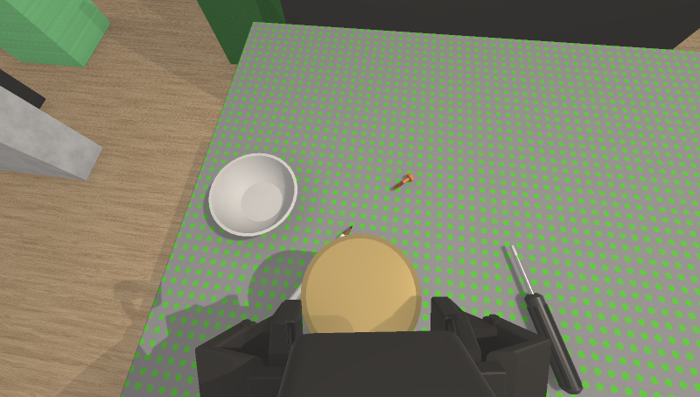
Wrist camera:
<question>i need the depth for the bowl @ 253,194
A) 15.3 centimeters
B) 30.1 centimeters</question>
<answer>B</answer>
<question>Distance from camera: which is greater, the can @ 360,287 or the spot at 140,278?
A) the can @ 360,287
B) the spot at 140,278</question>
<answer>B</answer>
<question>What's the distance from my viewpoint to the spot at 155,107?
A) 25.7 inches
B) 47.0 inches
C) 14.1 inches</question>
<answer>B</answer>
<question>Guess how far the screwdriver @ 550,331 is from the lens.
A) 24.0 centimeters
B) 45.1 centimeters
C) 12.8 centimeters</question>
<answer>A</answer>
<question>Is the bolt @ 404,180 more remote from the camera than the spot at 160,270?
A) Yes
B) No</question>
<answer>B</answer>
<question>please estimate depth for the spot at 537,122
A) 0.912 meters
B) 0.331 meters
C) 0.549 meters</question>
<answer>B</answer>
